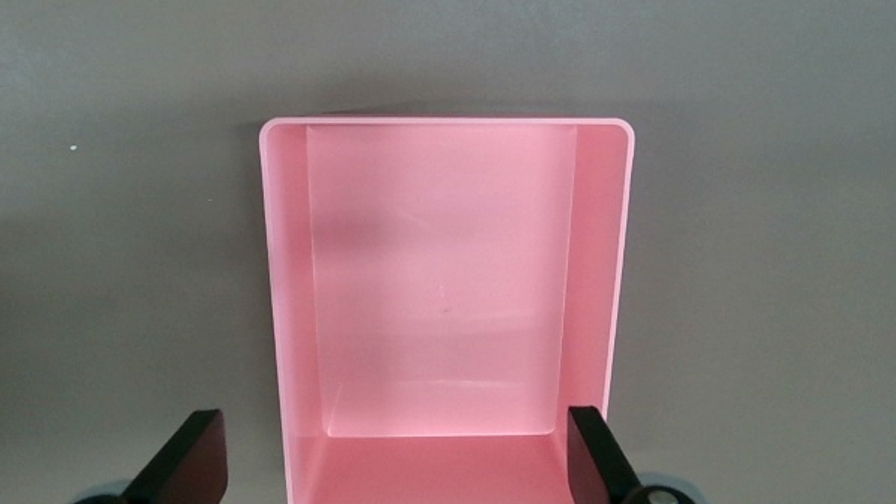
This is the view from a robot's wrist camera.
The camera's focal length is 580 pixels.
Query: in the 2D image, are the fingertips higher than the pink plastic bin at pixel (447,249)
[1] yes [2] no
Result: [2]
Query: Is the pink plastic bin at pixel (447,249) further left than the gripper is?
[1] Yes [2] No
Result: [2]
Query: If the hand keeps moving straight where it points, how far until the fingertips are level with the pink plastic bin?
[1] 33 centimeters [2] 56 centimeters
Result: [1]
